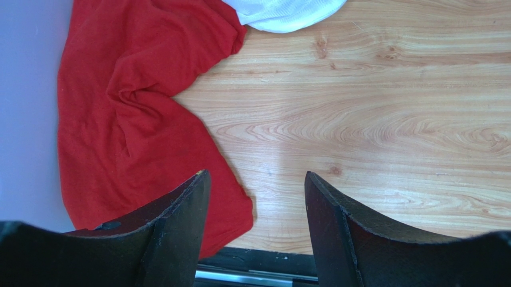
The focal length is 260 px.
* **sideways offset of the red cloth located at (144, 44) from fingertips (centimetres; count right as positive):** -16.0
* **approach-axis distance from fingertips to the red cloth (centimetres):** 25.4
